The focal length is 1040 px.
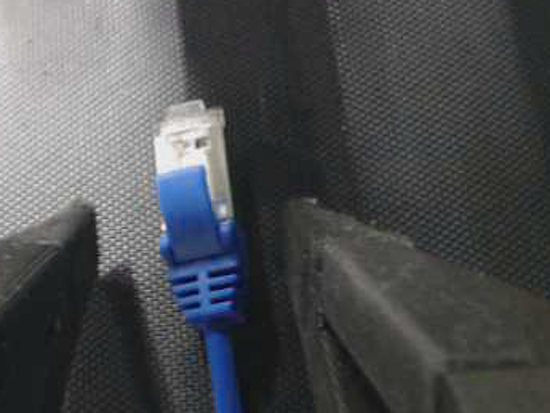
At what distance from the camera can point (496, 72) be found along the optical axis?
159 mm

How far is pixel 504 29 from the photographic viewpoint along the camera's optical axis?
0.530 ft

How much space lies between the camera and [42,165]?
158 mm

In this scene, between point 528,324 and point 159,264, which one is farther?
point 159,264

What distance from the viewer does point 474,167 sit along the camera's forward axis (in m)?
0.155

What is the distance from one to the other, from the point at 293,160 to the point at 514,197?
0.105 feet

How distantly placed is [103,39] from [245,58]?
23mm

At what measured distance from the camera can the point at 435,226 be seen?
152 millimetres

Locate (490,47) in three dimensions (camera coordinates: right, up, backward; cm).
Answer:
(3.2, 2.4, -16.1)

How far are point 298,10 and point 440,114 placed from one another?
28 mm

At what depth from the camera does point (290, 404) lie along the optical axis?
0.477 feet

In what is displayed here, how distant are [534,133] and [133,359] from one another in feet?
0.220

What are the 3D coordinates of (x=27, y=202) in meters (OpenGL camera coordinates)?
(-0.038, 0.001, -0.156)

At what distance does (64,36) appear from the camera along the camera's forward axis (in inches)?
6.47

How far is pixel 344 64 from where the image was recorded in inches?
6.33

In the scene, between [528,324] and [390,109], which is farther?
[390,109]

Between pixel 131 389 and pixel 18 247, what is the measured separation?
0.031 meters

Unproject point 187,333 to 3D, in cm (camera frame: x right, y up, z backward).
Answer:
(-1.3, -1.8, -14.9)

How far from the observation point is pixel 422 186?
0.154m

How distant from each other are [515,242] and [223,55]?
5.2 cm

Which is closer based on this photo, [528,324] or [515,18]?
[528,324]
